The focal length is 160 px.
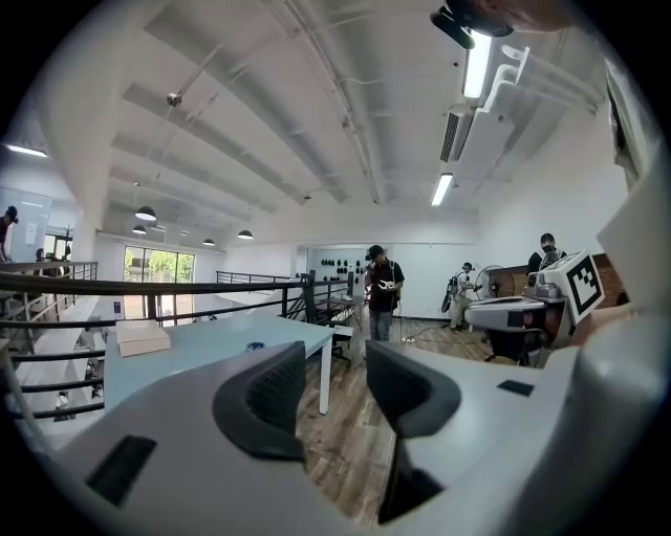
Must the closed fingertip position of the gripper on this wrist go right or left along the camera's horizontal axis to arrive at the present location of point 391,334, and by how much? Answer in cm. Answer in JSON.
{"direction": "right", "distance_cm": 111.3}

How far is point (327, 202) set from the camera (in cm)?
513.3

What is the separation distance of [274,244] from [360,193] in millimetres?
3761

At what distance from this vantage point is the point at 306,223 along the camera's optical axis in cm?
547.7

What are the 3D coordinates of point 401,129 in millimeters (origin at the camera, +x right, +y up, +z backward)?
(1064, 2287, -2001)

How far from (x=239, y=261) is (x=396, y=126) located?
7.289m

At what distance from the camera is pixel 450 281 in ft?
12.282

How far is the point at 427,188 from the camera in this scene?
11.668 ft

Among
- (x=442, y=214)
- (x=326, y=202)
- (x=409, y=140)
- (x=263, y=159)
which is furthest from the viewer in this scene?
(x=326, y=202)

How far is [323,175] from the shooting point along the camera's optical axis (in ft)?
11.854

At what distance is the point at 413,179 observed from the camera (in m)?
3.304

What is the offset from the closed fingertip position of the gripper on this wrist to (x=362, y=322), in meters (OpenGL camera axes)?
(0.622, -1.311, -3.607)

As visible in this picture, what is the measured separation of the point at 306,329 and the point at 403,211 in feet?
14.844

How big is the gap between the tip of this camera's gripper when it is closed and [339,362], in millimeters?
2129

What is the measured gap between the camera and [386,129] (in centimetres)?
206.3

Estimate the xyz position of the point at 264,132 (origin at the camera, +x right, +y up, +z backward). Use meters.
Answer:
(-1.381, 2.611, -2.334)

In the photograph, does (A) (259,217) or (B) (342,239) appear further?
(A) (259,217)

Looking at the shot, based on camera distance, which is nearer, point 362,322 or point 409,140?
point 409,140

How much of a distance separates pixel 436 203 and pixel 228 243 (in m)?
8.245

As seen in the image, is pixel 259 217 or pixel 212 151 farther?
pixel 259 217

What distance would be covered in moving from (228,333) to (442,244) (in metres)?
4.970

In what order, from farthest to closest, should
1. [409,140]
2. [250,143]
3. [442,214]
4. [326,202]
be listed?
[326,202]
[442,214]
[250,143]
[409,140]

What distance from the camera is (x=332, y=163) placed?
3241 mm

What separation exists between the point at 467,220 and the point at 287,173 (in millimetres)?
5220

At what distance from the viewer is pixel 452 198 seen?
354.5 centimetres

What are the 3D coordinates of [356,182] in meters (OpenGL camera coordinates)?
(0.549, 2.277, -3.910)

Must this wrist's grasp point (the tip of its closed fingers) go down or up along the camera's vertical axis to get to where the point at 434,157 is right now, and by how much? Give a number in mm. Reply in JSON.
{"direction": "up", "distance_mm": 2225}
